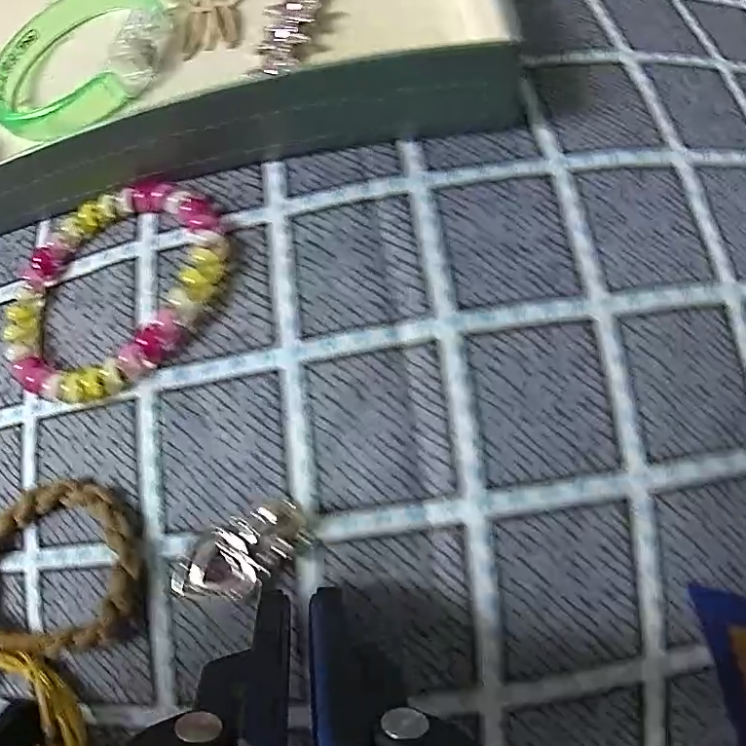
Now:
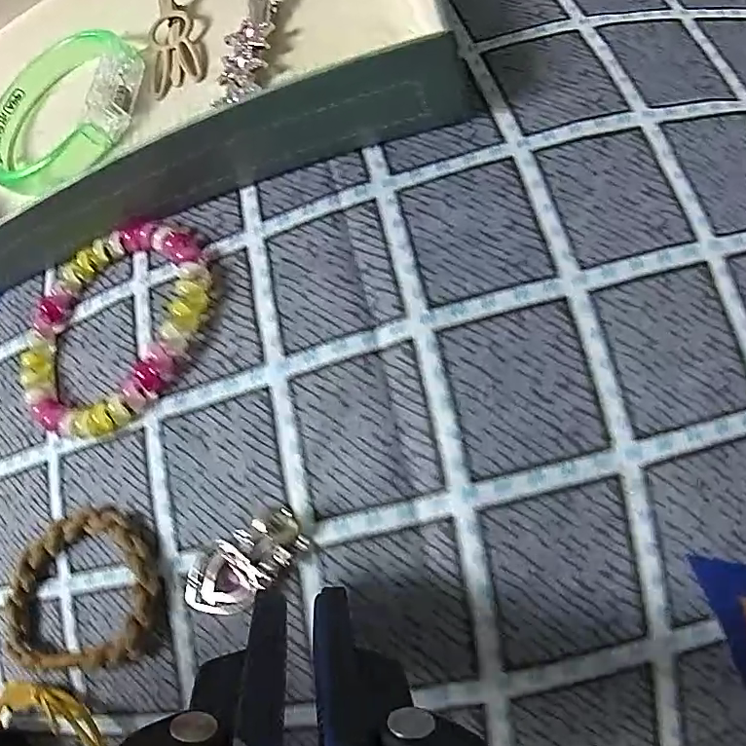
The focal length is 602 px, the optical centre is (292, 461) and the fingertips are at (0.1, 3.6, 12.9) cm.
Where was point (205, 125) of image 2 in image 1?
[235, 92]
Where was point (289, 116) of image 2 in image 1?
[327, 98]
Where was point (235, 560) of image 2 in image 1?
[228, 548]
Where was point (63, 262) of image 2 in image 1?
[62, 214]
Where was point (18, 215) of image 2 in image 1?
[18, 159]
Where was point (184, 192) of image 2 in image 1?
[204, 158]
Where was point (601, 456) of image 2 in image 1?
[613, 477]
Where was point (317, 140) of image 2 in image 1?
[354, 126]
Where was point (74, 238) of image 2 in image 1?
[78, 190]
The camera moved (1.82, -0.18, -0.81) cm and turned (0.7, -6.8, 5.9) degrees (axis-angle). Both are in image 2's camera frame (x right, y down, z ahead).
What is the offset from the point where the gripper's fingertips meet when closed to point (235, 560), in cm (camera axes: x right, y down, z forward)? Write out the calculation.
In image 1: (228, 548)
Lens distortion: small
Corrected for the turn = (228, 548) rotated by (-0.7, 6.8, -5.9) degrees = (309, 558)
Shift in x = 309 - 235 = 74 px
Pixels from centre = 309 - 292 = 17 px
Depth = (focal length * move right - pixels from centre * move ahead) / shift = (602 * 1.82 - 17 * (-0.81)) / 74 = (1095.64 - (-13.77)) / 74 = 1109.41 / 74 = 15.0 cm
Right of the camera = (x - centre x) * depth / focal length = (235 - 292) * 15.0 / 602 = -1.4 cm
Down from the camera = (y - centre y) * depth / focal length = (560 - 461) * 15.0 / 602 = 2.5 cm
Offset = (right, down, depth) - fingertips = (-1.4, 2.5, 15.0) - (0.1, 3.6, 12.9) = (-1.5, -1.1, 2.1) cm
Between the fingers? no
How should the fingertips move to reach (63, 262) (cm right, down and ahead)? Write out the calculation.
In image 1: (62, 214)
Lens distortion: too large to triangulate
Estimated depth ~ 19.1 cm
Right of the camera ~ -8.0 cm
Down from the camera ~ -6.9 cm
Offset = (right, down, depth) - fingertips = (-8.0, -6.9, 19.1) - (0.1, 3.6, 12.9) = (-8.1, -10.5, 6.2) cm
Between the fingers? no
